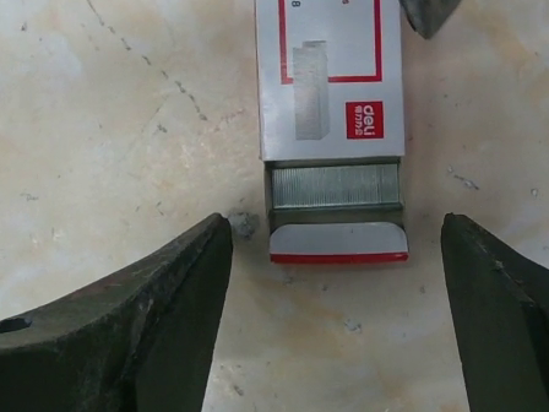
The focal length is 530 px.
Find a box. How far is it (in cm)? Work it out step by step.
Position in the image: (327, 39)
Endpoints: (258, 81), (402, 77)
Span in the image = sqrt((402 - 258)**2 + (81 - 77)**2) = 144 px
Real span ~ 3.8 cm
Distance from the camera = focal length * real span / span in the image = 530 * 3.8 / 144 = 14.0 cm
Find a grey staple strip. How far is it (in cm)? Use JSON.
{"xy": [333, 193], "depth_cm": 15.0}
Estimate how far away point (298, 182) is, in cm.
14.6
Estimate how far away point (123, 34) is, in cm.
15.0
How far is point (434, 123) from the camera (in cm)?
15.4
